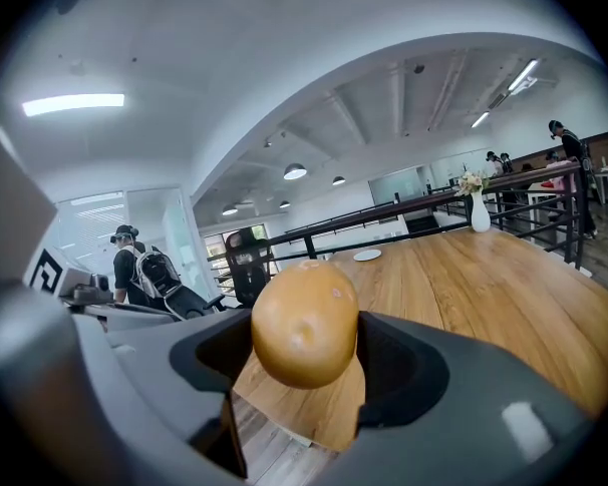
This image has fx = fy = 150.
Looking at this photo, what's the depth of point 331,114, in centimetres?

It's 317.0 centimetres away.

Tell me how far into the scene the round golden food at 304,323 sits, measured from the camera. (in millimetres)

I'd estimate 70 millimetres.

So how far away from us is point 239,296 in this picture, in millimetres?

Roughly 1395 millimetres.

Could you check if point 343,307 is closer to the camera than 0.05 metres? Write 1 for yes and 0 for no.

0

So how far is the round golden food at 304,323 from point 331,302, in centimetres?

It comes to 1.9 centimetres.

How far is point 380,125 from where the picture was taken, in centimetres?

390.2 centimetres or so.

